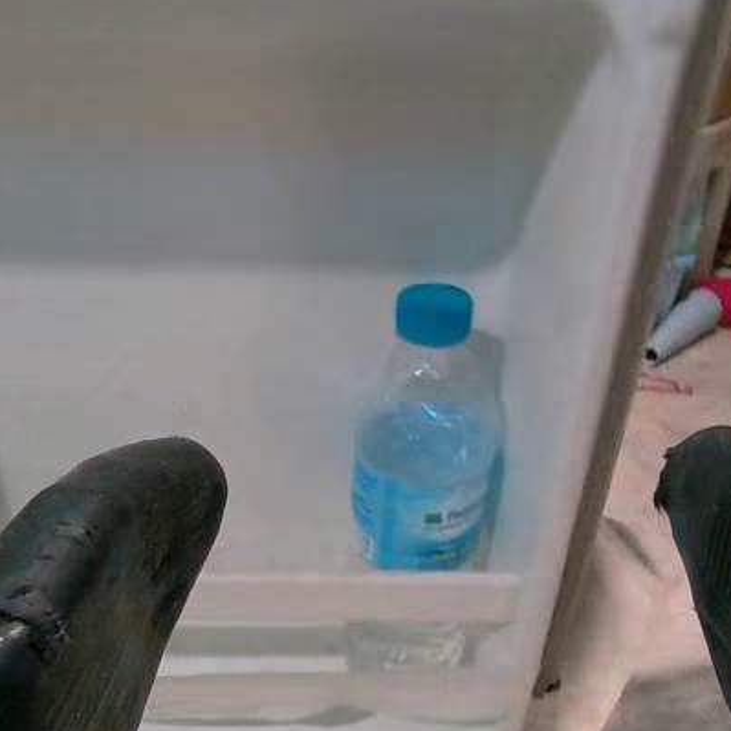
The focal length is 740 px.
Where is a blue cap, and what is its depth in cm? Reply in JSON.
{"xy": [433, 312], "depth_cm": 28.0}
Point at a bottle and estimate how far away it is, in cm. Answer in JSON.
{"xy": [433, 425], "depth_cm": 30.0}
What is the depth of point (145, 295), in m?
0.32
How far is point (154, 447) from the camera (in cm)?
9.4
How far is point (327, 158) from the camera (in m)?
0.28
